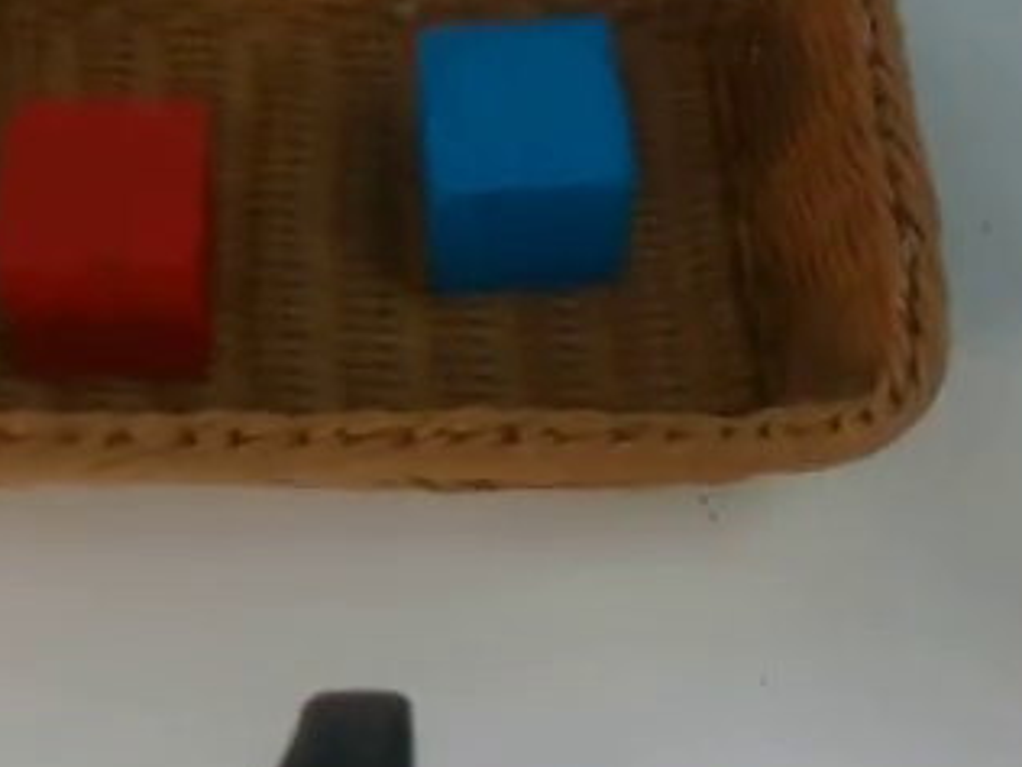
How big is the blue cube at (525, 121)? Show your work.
Real span ~ 6.8 cm
Opposite edges: (519, 24), (537, 288)
Span in the image = sqrt((537 - 519)**2 + (288 - 24)**2) = 265 px
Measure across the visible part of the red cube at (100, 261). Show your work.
Real span ~ 6.9 cm
Opposite edges: (100, 101), (100, 377)
Span in the image = 377 - 101 = 276 px
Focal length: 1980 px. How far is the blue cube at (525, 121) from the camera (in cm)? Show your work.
Distance from the camera = focal length * real span / span in the image = 1980 * 6.8 / 265 = 50.8 cm
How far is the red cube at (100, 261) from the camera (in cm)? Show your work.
Distance from the camera = focal length * real span / span in the image = 1980 * 6.9 / 276 = 49.5 cm
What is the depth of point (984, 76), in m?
0.57
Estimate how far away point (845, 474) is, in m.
0.51
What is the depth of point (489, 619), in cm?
48.4
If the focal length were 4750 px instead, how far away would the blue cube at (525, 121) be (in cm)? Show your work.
Distance from the camera = focal length * real span / span in the image = 4750 * 6.8 / 265 = 121.9 cm
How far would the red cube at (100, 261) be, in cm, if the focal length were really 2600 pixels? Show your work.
Distance from the camera = focal length * real span / span in the image = 2600 * 6.9 / 276 = 65.0 cm
